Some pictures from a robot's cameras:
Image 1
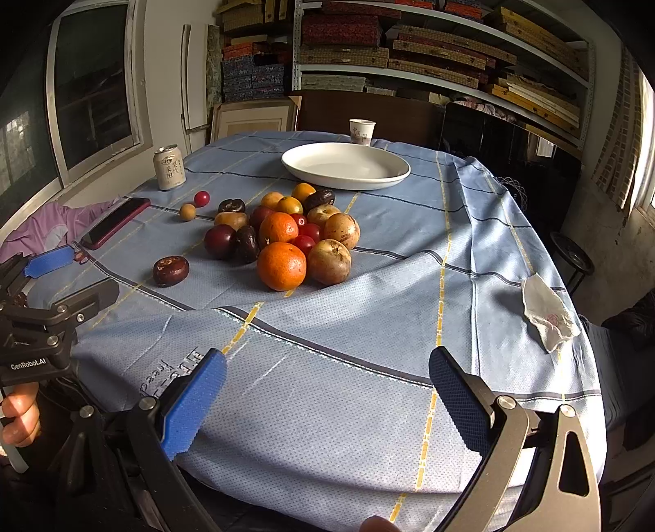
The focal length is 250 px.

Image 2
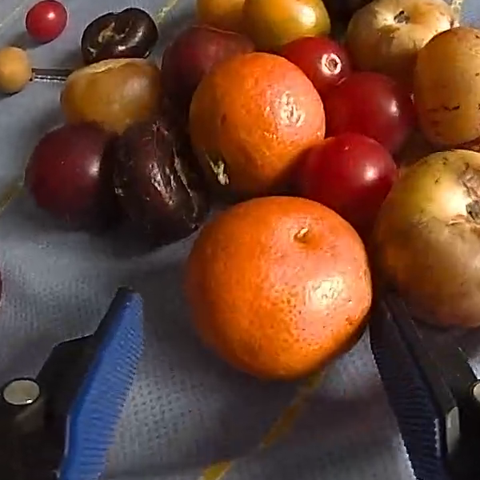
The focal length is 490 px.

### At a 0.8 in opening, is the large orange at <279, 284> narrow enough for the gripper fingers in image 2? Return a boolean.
false

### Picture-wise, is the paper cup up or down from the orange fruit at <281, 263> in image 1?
up

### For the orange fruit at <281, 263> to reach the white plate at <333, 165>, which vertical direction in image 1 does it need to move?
up

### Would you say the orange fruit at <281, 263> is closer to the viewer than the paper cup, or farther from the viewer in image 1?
closer

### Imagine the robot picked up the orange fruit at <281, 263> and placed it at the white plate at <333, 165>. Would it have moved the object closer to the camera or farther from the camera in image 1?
farther

